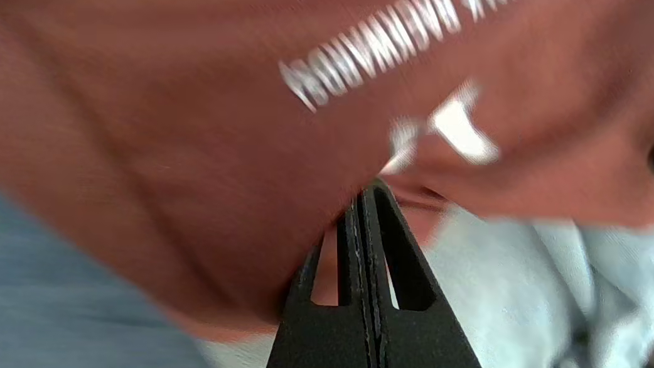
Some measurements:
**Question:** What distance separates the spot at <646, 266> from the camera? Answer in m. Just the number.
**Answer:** 0.249

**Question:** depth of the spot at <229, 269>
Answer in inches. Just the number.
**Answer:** 4.4

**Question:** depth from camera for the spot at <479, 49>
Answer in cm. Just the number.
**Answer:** 13.8

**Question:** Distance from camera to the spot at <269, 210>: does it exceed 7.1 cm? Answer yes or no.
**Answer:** Yes

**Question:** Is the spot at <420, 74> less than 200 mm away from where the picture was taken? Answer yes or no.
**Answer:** Yes

